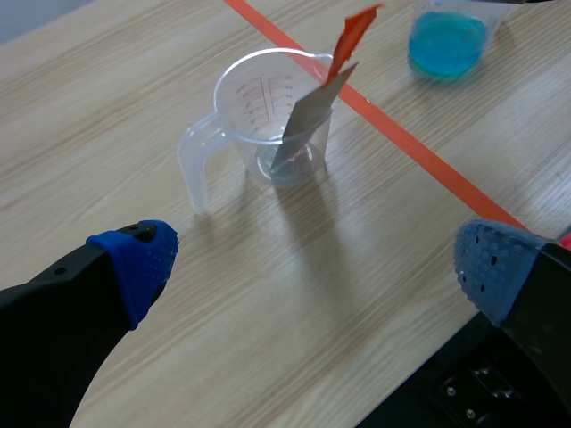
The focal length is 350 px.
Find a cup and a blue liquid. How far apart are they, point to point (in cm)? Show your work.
Cup: pixel (259, 89), depth ≈ 30.9 cm
Blue liquid: pixel (447, 44), depth ≈ 33.9 cm
Gap in the image plane ≈ 19.0 cm
Depth gap = 33.9 − 30.9 = 3.0 cm
Total distance = √(gap in the image plane² + depth gap²) = √(19.0² + 3.0²) = 19.2 cm
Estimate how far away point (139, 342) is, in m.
0.28
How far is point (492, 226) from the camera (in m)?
0.09
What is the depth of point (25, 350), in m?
0.06
